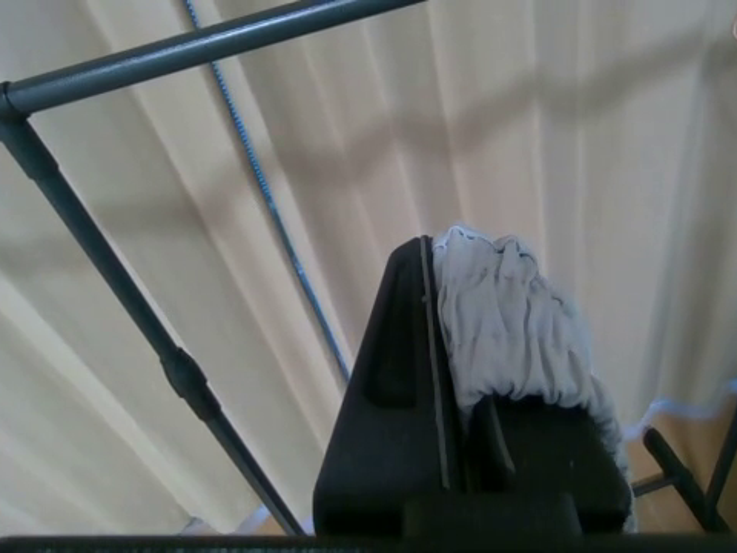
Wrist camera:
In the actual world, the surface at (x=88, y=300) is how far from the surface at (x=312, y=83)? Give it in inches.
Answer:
19.1 inches.
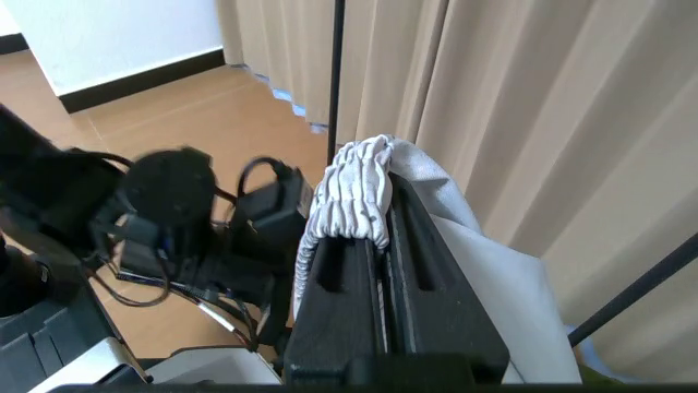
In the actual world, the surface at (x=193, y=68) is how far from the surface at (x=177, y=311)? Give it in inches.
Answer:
54.9 inches.
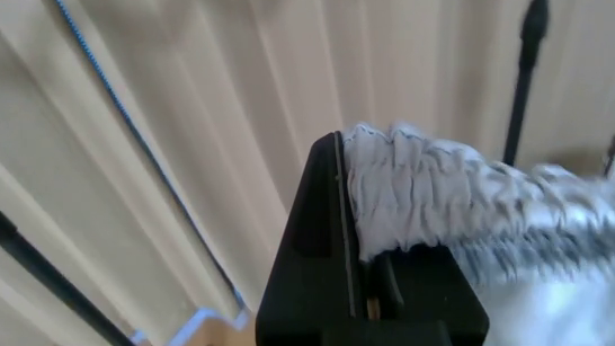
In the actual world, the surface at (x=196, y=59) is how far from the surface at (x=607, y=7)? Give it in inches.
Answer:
35.3 inches.
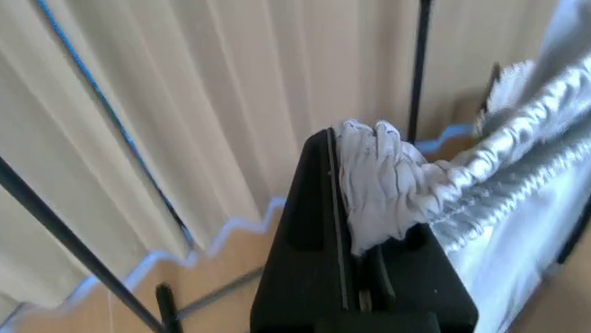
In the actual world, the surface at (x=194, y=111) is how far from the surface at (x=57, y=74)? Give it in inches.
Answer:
11.2 inches.
